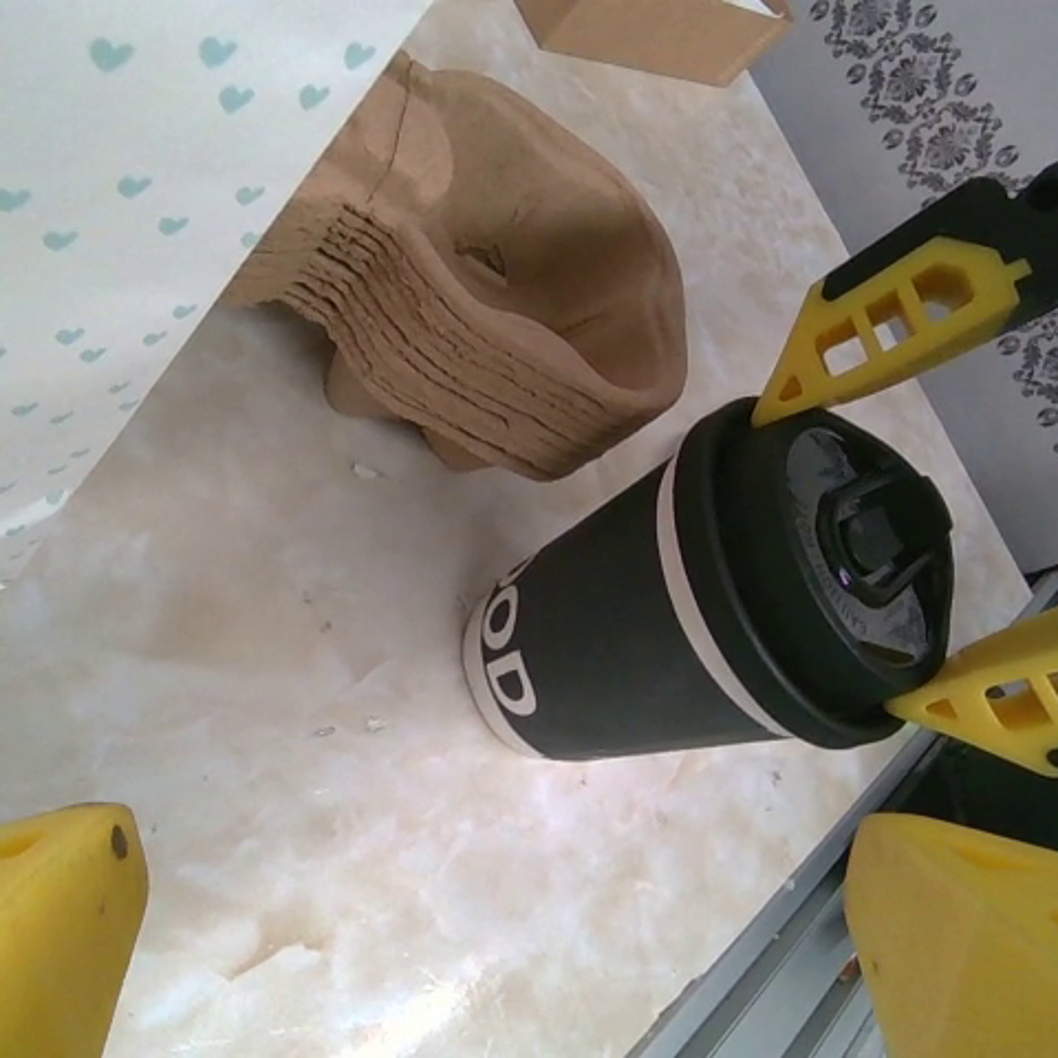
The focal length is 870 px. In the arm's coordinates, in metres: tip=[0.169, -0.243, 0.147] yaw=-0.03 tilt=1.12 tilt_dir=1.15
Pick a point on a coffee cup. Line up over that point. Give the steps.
Coffee cup: pixel (616, 640)
Spot straight below the gripper: (110, 937)
Offset right in the image ≈ 0.080 m
Offset up in the image ≈ 0.065 m
Image right, in the arm's axes = (cos(yaw), sin(yaw)) = (cos(-0.03), sin(-0.03)) = (1.000, -0.030)
Image up, in the arm's axes = (-sin(yaw), cos(yaw)) = (0.030, 1.000)
Move = offset right × image right + offset up × image up = 0.080 × (1.000, -0.030) + 0.065 × (0.030, 1.000) = (0.082, 0.063) m
Target = tip + move = (0.169, -0.243) + (0.082, 0.063) = (0.251, -0.180) m
Length of the move = √(0.082² + 0.063²) = 0.103 m
Lined up before moving (within 0.02 m)? 0.103 ≥ 0.02, so no
